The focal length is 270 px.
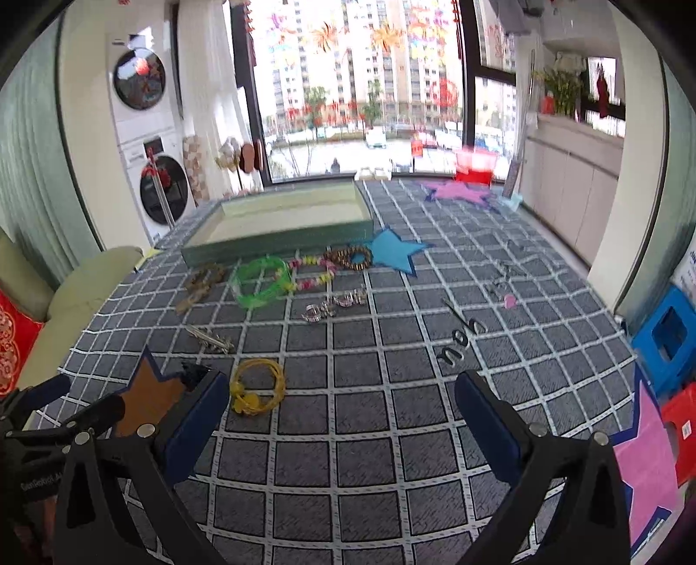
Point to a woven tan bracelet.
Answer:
[202, 280]

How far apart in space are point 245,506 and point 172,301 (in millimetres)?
272

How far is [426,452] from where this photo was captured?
15.2cm

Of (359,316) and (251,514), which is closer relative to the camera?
(251,514)

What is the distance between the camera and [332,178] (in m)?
2.090

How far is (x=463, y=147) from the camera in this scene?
1.744 meters

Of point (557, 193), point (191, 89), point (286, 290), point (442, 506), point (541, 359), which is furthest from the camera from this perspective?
point (191, 89)

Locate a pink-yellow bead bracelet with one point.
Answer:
(311, 272)

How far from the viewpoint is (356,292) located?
0.287 m

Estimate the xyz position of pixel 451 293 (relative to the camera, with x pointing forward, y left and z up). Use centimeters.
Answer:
(27.4, -12.0, 0.4)

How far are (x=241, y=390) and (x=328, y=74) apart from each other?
88.87 inches

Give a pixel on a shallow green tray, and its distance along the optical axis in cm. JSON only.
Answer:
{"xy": [279, 244], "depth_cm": 35.8}

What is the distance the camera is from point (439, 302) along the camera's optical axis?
0.264 metres

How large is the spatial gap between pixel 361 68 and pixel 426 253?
2.065m

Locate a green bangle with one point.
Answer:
(261, 280)

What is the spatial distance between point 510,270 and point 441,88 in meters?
2.111

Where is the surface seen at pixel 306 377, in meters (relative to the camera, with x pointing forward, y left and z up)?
(0.210, 0.027, -0.066)

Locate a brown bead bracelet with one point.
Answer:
[350,257]

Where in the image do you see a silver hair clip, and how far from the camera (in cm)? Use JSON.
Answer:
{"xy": [211, 339], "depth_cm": 23.8}

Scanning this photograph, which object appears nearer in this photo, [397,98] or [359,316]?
[359,316]

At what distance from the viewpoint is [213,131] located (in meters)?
1.630

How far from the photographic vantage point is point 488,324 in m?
0.233

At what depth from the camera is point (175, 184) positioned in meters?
1.519
